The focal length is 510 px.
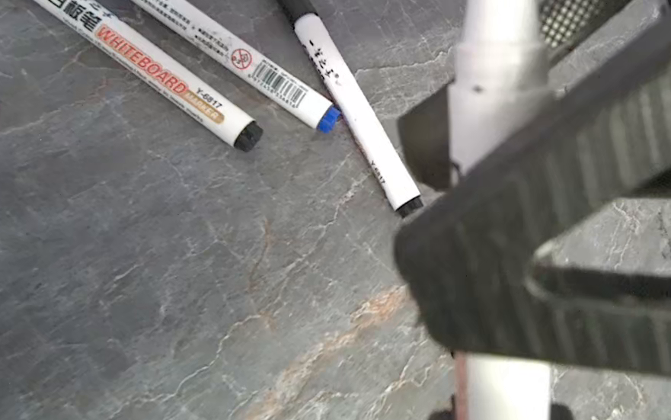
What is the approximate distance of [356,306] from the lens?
0.242 m

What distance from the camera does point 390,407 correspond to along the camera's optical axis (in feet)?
0.768

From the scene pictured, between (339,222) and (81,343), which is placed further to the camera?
(339,222)

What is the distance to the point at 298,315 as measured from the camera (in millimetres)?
238

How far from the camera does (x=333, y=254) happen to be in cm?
24.6

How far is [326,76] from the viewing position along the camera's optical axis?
0.834ft

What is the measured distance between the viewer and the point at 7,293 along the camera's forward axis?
0.227 m

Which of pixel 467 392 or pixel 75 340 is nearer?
pixel 467 392

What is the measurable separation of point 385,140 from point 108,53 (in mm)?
119

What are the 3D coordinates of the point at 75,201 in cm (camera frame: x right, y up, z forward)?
(-9.4, 0.5, 23.6)

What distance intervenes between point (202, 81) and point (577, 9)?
20.0 cm

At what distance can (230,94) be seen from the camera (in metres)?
0.256

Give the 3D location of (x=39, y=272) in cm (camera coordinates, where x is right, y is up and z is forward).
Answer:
(-10.1, -1.9, 23.0)

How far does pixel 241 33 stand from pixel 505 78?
0.226 meters

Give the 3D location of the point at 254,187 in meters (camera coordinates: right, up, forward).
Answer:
(-0.032, 0.011, 0.247)

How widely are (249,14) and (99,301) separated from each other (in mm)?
133

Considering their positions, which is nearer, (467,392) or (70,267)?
(467,392)

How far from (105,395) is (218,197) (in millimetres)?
76

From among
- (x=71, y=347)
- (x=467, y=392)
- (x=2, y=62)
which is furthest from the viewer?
(x=2, y=62)

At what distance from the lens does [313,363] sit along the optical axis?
234mm

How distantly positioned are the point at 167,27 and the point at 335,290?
132mm

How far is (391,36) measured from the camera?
27.7 centimetres

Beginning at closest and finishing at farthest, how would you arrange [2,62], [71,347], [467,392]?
[467,392]
[71,347]
[2,62]
